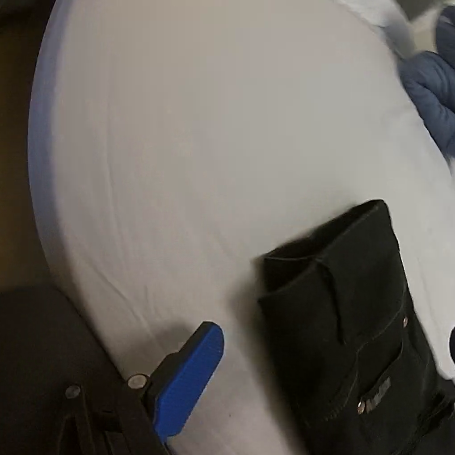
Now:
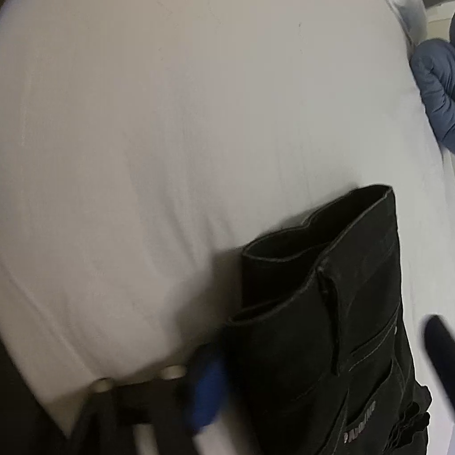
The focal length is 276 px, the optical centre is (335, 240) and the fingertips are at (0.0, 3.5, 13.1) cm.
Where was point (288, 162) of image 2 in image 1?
[293, 192]
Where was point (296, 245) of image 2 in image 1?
[304, 252]
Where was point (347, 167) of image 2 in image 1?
[346, 189]
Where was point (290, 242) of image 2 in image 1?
[300, 250]
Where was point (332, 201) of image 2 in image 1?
[334, 218]
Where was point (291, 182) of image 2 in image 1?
[298, 205]
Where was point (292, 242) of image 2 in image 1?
[301, 250]
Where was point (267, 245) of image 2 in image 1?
[284, 252]
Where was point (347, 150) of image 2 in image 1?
[343, 177]
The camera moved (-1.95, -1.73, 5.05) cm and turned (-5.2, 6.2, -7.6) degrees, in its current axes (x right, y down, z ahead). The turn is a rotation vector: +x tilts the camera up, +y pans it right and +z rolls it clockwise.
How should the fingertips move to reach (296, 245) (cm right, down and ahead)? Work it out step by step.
Same point in image 1: (304, 252)
Lens distortion: small
Without the rotation = (304, 252) rotated by (5.2, -6.2, 7.6) degrees = (274, 221)
Disparity in y = 221 - 245 = -24 px
Pixels from centre = 221 - 240 = -19 px
Depth = (focal length · move down - pixels from centre · move ahead) / disparity = (276 · (-1.73) - (-19) · 5.05) / (-24) = (-477.48 - (-95.95)) / (-24) = -381.53 / (-24) = 15.9 cm
Right of the camera = (x - centre x) · depth / focal length = (296 - 335) · 15.9 / 276 = -2.2 cm
Down from the camera = (y - centre y) · depth / focal length = (245 - 240) · 15.9 / 276 = 0.3 cm
Offset = (right, down, depth) - fingertips = (-2.2, 0.3, 15.9) - (0.0, 3.5, 13.1) = (-2.2, -3.2, 2.8) cm
Would closing now pinch that exact spot? no
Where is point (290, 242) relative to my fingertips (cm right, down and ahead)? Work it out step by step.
Same point in image 1: (300, 250)
Lens distortion: small
Without the rotation = (300, 250) rotated by (5.2, -6.2, 7.6) degrees = (270, 218)
Disparity in y = 218 - 242 = -24 px
Pixels from centre = 218 - 240 = -22 px
Depth = (focal length · move down - pixels from centre · move ahead) / disparity = (276 · (-1.73) - (-22) · 5.05) / (-24) = (-477.48 - (-111.1)) / (-24) = -366.38 / (-24) = 15.3 cm
Right of the camera = (x - centre x) · depth / focal length = (290 - 335) · 15.3 / 276 = -2.5 cm
Down from the camera = (y - centre y) · depth / focal length = (242 - 240) · 15.3 / 276 = 0.1 cm
Offset = (right, down, depth) - fingertips = (-2.5, 0.1, 15.3) - (0.0, 3.5, 13.1) = (-2.5, -3.4, 2.2) cm
Would closing now pinch that exact spot? no
